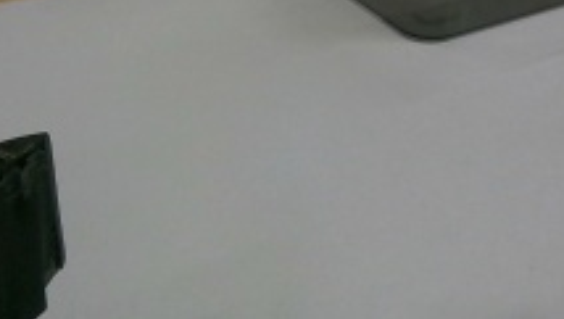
The range from the camera to the surface at x=235, y=141 is 268mm.
The range from the camera to the surface at x=372, y=206 is 231mm.
Comparing the surface at x=130, y=30 with the surface at x=67, y=230, the object at greater depth is the surface at x=130, y=30.
Measured from the camera, the surface at x=557, y=177 is 239mm away.
The surface at x=1, y=235 has a depth from the camera of 73mm.
